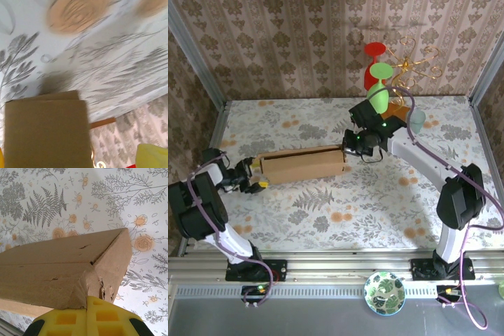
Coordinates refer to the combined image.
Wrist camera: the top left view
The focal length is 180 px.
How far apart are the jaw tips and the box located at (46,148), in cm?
1.8 cm
